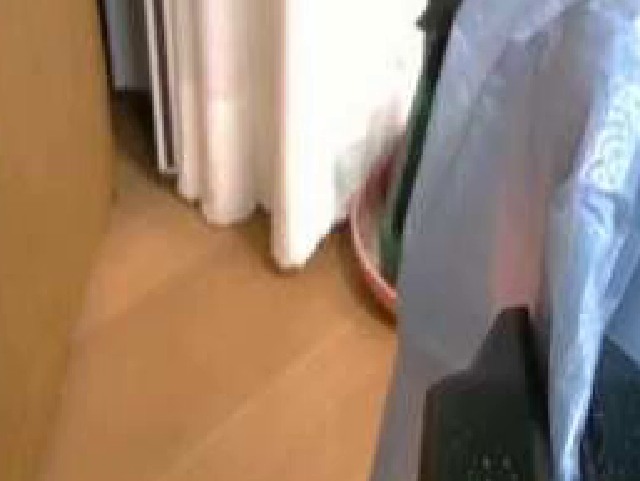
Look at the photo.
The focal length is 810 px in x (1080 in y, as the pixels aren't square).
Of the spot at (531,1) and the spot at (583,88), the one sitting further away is the spot at (531,1).
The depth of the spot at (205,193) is 31 inches.
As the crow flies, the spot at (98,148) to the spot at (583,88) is 26 inches.
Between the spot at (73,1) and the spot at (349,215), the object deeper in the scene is the spot at (349,215).
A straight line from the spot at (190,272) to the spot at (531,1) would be 25 inches long.
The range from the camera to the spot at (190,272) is 30 inches.
